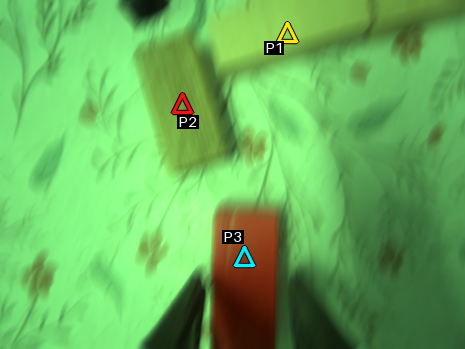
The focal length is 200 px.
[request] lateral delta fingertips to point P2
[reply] Left by 1.3 in.
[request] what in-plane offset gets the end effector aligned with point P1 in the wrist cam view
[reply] Right by 0.7 in, then up by 3.9 in.
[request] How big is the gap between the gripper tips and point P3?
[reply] ~0.7 in.
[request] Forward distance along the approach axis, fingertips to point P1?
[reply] ~2.0 in.
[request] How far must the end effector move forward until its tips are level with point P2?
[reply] ~1.4 in.
